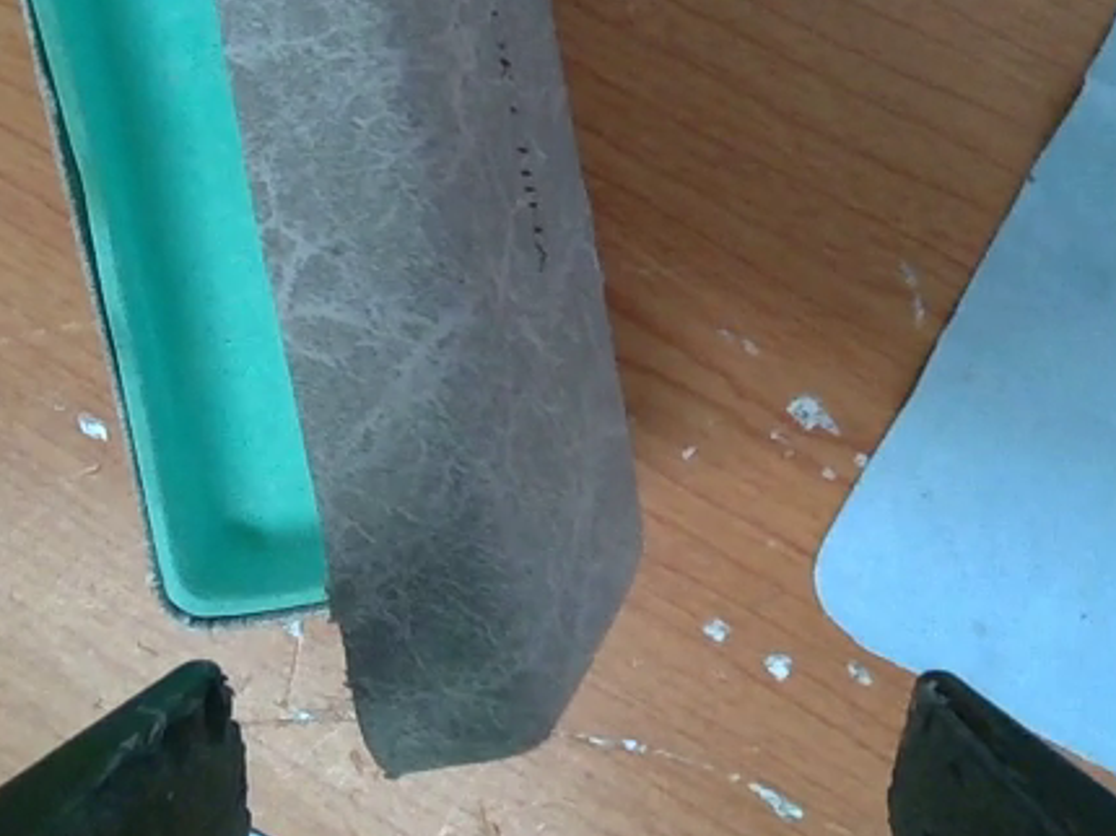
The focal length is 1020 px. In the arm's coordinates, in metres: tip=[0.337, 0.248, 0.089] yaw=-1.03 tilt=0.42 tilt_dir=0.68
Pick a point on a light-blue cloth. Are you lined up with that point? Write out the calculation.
Light-blue cloth: pixel (1114, 515)
Where the gripper would land: (567, 707)
Error right in the picture ≈ 0.086 m
Error up in the picture ≈ 0.001 m
Picture right, in the arm's axes = (cos(yaw), sin(yaw)) = (cos(-1.03), sin(-1.03)) = (0.515, -0.857)
Picture up, in the arm's axes = (-sin(yaw), cos(yaw)) = (0.857, 0.515)
Move = error right × picture right + error up × picture up = 0.086 × (0.515, -0.857) + 0.001 × (0.857, 0.515) = (0.045, -0.073) m
New position = tip + move = (0.337, 0.248) + (0.045, -0.073) = (0.382, 0.175) m
Distance to move = √(0.045² + (-0.073)²) = 0.086 m
Lined up (within 0.02 m)? 0.086 ≥ 0.02, so no
